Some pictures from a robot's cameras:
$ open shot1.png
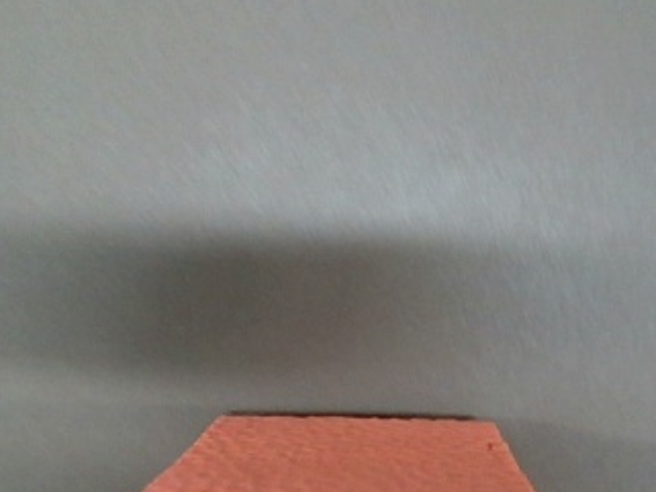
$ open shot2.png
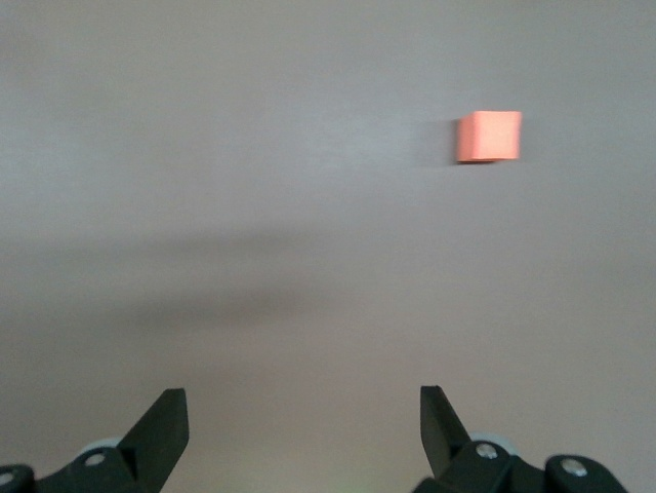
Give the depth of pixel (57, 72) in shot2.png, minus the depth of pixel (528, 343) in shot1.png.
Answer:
0.369m
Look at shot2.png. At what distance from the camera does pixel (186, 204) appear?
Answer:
Approximately 0.572m
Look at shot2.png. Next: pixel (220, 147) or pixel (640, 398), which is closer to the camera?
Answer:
Pixel (220, 147)
